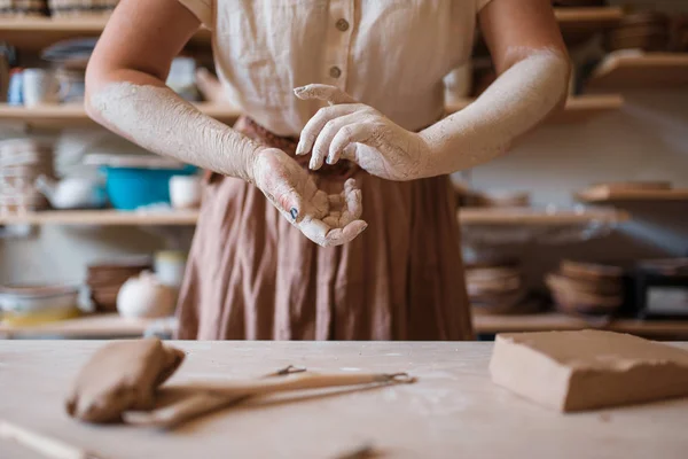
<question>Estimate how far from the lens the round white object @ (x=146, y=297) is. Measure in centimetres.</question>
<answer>166.3 centimetres</answer>
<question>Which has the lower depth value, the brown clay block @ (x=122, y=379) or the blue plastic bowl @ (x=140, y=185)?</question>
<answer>the brown clay block</answer>
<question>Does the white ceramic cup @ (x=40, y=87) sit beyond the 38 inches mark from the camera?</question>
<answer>yes</answer>
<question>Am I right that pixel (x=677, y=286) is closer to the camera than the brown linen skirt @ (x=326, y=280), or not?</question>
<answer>no</answer>
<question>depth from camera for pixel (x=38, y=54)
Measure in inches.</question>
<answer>76.7 inches</answer>
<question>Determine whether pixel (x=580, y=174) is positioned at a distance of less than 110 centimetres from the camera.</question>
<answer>no</answer>
